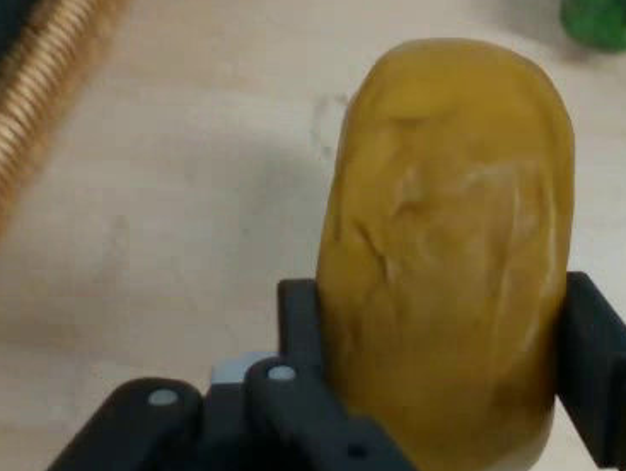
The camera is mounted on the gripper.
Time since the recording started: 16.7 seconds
Query: Work out how much farther point (60, 4) lies from the camera than point (497, 412) does.
Result: 11.5 cm
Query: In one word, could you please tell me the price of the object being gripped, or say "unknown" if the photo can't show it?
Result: Unknown
Query: Find the depth of the brownish-yellow potato near (452, 255).
Result: 17.2 cm
Query: Determine whether point (86, 21) or point (485, 362) is closer to the camera.
Result: point (485, 362)
Query: Guess how far point (459, 306) is from the lens.
Result: 17.3 cm
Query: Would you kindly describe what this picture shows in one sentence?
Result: A black gripper is holding a rounded, brownish-yellow object that looks like a potato above a pale surface, with part of a woven item at the upper left and something green at the upper right.
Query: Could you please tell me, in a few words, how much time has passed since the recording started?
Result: 16.7 seconds
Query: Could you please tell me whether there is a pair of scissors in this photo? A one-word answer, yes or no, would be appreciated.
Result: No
